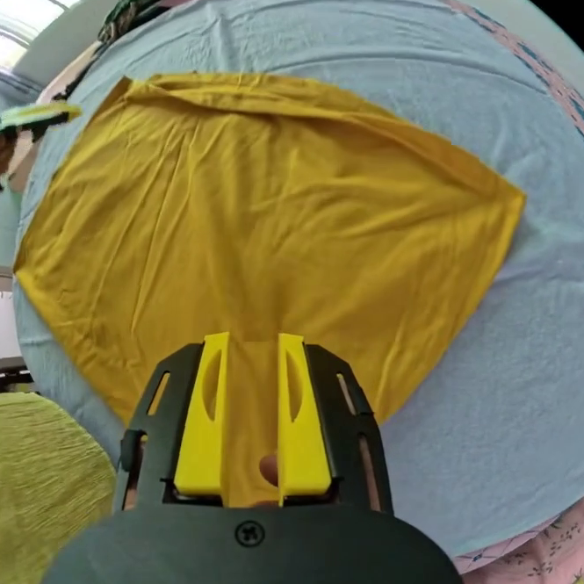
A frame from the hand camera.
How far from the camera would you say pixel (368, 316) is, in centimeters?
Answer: 19.7 cm
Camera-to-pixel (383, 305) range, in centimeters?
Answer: 19.6 cm
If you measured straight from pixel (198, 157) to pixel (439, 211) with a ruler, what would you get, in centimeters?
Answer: 24.8 cm
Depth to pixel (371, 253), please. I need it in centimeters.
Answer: 20.5 cm
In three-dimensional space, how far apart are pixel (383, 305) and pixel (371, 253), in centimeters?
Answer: 4.4 cm
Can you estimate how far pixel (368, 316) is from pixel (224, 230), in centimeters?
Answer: 15.1 cm
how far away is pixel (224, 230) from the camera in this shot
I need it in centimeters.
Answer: 22.9 cm
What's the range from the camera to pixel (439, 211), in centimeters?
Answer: 19.7 cm
